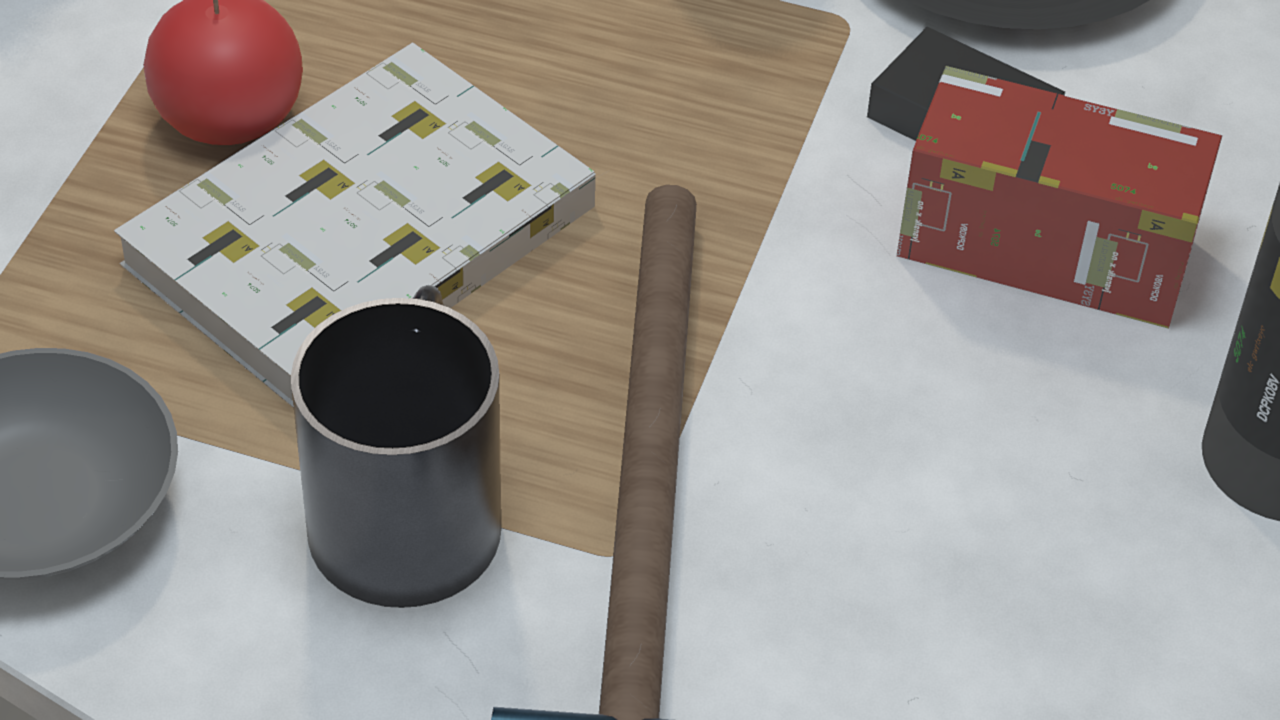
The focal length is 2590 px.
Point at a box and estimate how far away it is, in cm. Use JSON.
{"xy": [1056, 195], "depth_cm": 119.6}
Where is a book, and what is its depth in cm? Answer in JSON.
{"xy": [355, 212], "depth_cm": 123.5}
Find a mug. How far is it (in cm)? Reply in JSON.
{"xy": [399, 497], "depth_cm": 105.5}
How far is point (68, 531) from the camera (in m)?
1.129
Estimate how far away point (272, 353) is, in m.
1.174
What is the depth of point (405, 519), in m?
1.067
